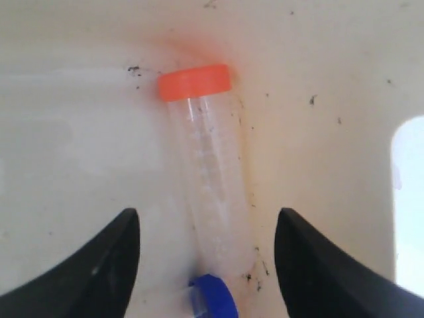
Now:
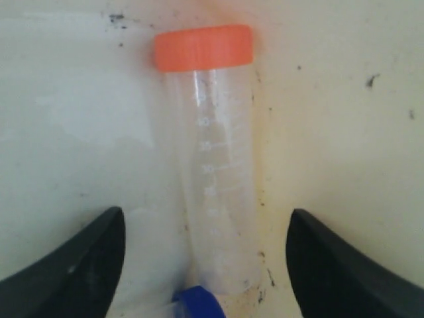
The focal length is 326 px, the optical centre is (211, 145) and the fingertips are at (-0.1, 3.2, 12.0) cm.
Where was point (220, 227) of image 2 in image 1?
[217, 221]
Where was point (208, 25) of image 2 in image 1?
[196, 66]
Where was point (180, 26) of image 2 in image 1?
[179, 70]
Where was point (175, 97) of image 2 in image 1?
[176, 118]
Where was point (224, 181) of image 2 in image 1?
[216, 181]
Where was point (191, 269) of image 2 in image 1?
[201, 262]
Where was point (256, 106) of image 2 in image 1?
[242, 126]
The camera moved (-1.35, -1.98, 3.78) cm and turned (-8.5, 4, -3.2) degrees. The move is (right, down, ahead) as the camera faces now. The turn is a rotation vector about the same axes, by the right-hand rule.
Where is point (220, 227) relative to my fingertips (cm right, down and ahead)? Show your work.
Same point in image 1: (217, 221)
Lens distortion: small
With the camera's turn undone = (217, 221) rotated by (8.5, -4, 3.2) degrees = (191, 171)
Parallax in y = 171 − 227 = -56 px
Pixels from centre = 171 − 145 = 26 px
Depth = (focal length × move down − pixels from centre × move ahead) ÷ parallax = (326 × (-1.98) − 26 × 3.78) ÷ (-56) = (-645.48 − 98.28) ÷ (-56) = -743.76 ÷ (-56) = 13.3 cm
Right of the camera = (x − centre x) × depth ÷ focal length = (220 − 211) × 13.3 ÷ 326 = 0.4 cm
Down from the camera = (y − centre y) × depth ÷ focal length = (227 − 145) × 13.3 ÷ 326 = 3.3 cm
From the fingertips = (right, down, depth) − fingertips = (0.4, 3.3, 13.3) − (-0.1, 3.2, 12.0) = (0.5, 0.1, 1.3) cm
Between the fingers? maybe
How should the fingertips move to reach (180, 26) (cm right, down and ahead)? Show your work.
Same point in image 1: (179, 70)
Lens distortion: small
With the camera's turn undone = (179, 70) rotated by (8.5, -4, 3.2) degrees = (160, 13)
Parallax in x = 160 − 180 = -20 px
Pixels from centre = 160 − 211 = -51 px
Depth = (focal length × move right − pixels from centre × move ahead) ÷ parallax = (326 × (-1.35) − (-51) × 3.78) ÷ (-20) = (-440.1 − (-192.78)) ÷ (-20) = -247.32 ÷ (-20) = 12.4 cm
Right of the camera = (x − centre x) × depth ÷ focal length = (180 − 211) × 12.4 ÷ 326 = -1.2 cm
Down from the camera = (y − centre y) × depth ÷ focal length = (26 − 145) × 12.4 ÷ 326 = -4.5 cm
From the fingertips = (right, down, depth) − fingertips = (-1.2, -4.5, 12.4) − (-0.1, 3.2, 12.0) = (-1.1, -7.7, 0.4) cm
Between the fingers? no
